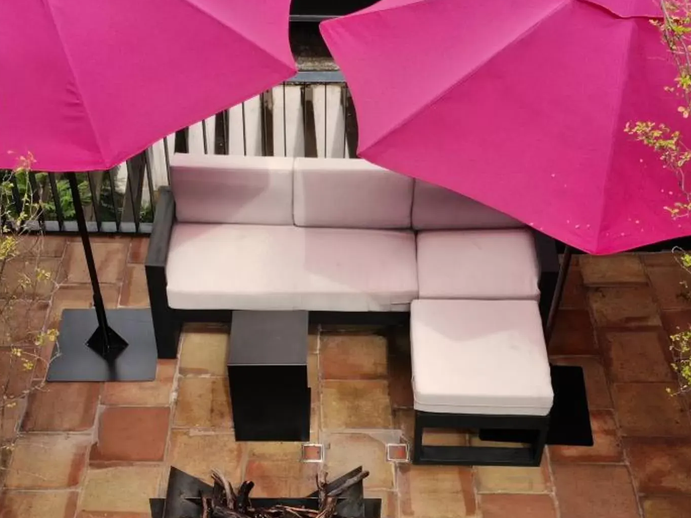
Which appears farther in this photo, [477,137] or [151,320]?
[151,320]

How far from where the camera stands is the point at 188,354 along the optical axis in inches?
202

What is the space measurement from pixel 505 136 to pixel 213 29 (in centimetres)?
127

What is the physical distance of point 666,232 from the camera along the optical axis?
382 centimetres

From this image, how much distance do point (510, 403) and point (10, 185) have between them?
7.40 feet

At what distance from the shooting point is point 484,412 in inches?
176

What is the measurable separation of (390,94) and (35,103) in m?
1.37

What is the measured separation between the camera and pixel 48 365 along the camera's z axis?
5.03 m

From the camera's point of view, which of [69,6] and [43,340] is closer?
[43,340]

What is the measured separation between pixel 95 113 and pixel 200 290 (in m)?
1.19

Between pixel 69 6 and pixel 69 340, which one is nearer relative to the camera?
pixel 69 6

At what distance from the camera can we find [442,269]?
4945 millimetres

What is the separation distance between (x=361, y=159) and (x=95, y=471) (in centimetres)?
194

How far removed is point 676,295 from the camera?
219 inches

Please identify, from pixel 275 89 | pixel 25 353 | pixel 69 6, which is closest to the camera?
pixel 69 6

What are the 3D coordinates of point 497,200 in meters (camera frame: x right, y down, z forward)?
(0.56, -0.21, 3.87)

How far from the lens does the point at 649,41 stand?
12.8 ft

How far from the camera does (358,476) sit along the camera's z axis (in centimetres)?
430

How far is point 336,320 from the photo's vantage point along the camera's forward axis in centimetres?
498

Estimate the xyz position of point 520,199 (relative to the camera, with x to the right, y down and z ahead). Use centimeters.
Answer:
(64, -22, 385)

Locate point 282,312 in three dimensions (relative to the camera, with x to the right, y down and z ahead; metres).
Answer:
(-0.29, 0.25, 4.76)

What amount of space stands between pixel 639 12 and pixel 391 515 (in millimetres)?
2264

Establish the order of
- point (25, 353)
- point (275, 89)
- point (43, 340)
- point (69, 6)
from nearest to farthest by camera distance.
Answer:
point (43, 340), point (69, 6), point (25, 353), point (275, 89)
